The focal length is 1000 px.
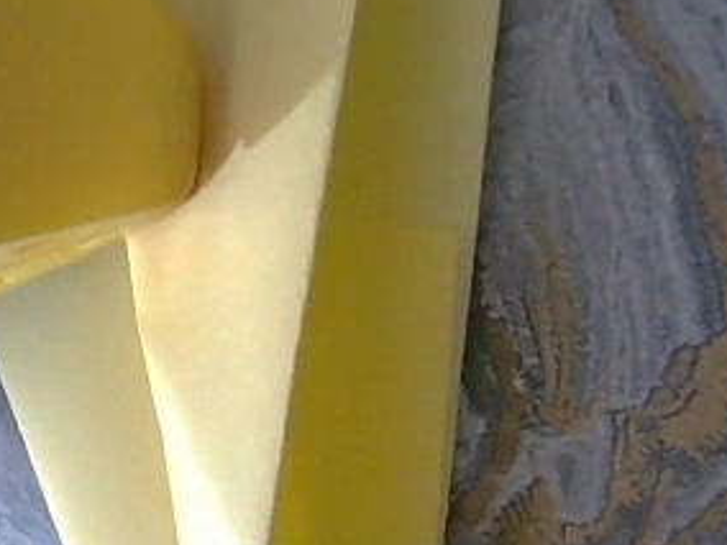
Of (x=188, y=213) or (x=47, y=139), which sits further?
(x=188, y=213)

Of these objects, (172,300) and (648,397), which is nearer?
(648,397)

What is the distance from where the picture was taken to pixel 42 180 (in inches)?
2.95

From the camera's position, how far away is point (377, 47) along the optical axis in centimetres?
8.8

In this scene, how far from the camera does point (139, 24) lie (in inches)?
3.30

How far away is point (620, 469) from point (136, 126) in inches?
1.89

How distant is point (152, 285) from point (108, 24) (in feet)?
0.10

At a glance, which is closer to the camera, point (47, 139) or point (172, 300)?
point (47, 139)

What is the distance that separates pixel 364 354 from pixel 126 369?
0.122ft

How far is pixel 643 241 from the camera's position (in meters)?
0.08

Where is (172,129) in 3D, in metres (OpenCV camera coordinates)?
(-0.017, -0.013, 0.089)

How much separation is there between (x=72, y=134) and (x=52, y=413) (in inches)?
2.20

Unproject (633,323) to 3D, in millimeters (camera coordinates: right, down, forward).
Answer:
(20, 4, 78)

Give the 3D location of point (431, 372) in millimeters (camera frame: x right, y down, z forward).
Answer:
(6, 9, 87)

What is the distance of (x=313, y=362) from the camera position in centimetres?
9.0

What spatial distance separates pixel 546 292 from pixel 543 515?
18 mm

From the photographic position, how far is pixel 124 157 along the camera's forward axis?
83mm

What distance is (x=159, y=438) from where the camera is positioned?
10.8 centimetres

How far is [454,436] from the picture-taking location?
3.45 inches

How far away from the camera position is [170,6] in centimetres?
10.4
